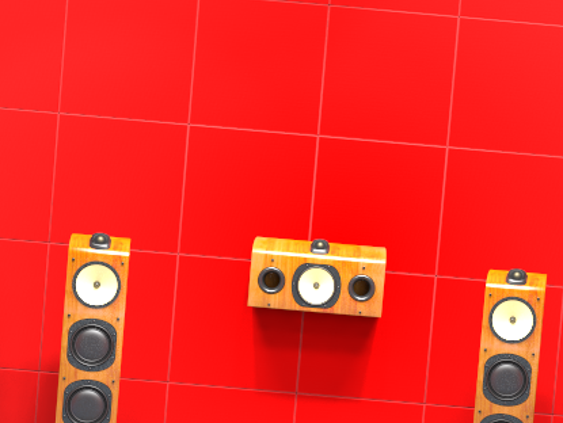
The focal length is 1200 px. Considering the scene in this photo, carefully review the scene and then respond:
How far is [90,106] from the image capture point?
4716mm

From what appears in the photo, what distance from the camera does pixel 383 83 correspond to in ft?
15.3

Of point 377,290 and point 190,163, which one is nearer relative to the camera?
point 377,290

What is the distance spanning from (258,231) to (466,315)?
87cm

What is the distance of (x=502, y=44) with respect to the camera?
4.65 m

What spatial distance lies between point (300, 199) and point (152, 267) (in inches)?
24.7

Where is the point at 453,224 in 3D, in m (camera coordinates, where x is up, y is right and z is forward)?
(-0.05, 0.67, 4.63)

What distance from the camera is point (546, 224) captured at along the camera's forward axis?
461 cm

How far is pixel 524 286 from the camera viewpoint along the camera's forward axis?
4.09 meters

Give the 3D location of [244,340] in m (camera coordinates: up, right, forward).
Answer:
(-0.50, -0.14, 4.65)

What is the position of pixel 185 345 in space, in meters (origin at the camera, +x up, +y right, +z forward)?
(-0.52, -0.37, 4.66)

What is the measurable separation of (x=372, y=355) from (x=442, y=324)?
0.98 feet

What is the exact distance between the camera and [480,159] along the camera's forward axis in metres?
4.64

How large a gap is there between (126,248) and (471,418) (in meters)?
1.49

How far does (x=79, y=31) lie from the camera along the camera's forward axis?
15.5 feet

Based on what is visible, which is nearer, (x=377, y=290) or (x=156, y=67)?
(x=377, y=290)

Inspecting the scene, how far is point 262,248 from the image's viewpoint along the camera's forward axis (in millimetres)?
4442

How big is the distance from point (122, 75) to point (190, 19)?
336 mm

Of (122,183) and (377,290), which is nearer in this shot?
(377,290)

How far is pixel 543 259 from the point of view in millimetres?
4605

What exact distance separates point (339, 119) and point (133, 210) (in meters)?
0.87
